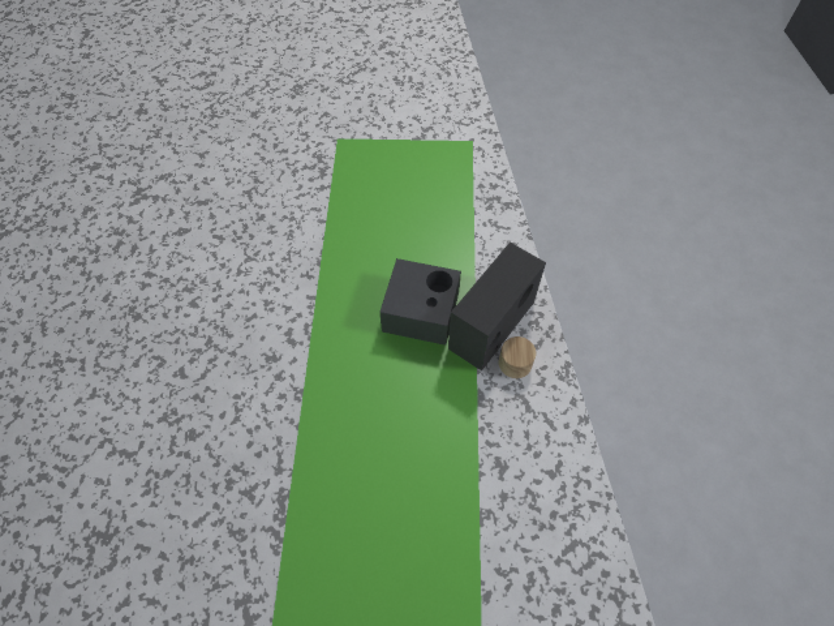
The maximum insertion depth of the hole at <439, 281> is 3.3 cm.
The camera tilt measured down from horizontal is 60°.
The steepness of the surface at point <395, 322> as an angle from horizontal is 89°.
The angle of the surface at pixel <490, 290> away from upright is 90°.
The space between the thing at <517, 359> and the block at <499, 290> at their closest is 0.6 cm.
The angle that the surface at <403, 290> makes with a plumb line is 90°.
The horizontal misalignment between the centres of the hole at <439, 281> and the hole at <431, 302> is 3.1 cm.
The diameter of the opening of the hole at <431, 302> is 1.4 cm.
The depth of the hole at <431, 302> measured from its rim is 1.0 cm.
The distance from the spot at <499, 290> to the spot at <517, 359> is 8.5 cm.
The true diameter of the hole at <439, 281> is 3.2 cm.
